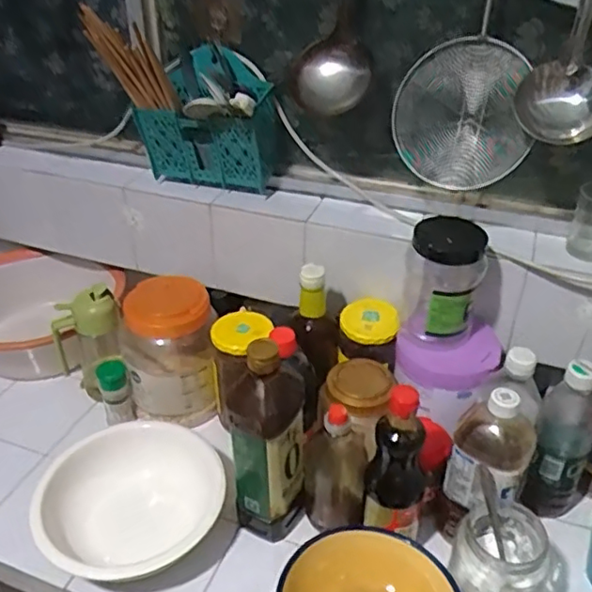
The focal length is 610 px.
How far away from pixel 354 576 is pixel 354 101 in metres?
0.547

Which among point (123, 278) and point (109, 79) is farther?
point (123, 278)

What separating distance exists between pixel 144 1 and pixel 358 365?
58.1 centimetres

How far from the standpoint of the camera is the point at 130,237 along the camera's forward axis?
986mm

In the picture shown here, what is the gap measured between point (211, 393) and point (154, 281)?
18.3 centimetres

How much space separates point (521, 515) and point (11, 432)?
70.5 cm

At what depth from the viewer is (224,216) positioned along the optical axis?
90.6cm

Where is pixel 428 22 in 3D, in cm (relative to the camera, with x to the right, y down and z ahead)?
(16.0, -33.1, 73.7)

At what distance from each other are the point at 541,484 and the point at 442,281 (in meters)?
0.279

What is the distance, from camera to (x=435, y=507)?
0.747m

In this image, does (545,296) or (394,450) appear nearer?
(394,450)

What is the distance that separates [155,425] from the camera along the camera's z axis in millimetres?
810

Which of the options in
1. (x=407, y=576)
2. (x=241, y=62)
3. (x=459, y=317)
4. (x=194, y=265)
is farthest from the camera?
(x=194, y=265)

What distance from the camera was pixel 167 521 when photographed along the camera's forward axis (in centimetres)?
77.9

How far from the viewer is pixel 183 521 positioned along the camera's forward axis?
0.778 m

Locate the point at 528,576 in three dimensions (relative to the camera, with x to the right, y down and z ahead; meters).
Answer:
(0.229, 0.276, 0.599)

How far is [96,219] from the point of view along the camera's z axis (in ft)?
3.371

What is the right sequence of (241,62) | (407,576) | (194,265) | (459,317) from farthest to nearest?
(194,265) → (241,62) → (459,317) → (407,576)

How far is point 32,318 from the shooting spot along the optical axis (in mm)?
1127

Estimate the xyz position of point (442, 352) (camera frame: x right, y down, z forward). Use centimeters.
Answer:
(18.3, 7.1, 76.3)

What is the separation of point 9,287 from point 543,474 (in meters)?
0.931

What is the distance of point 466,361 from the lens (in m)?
0.750
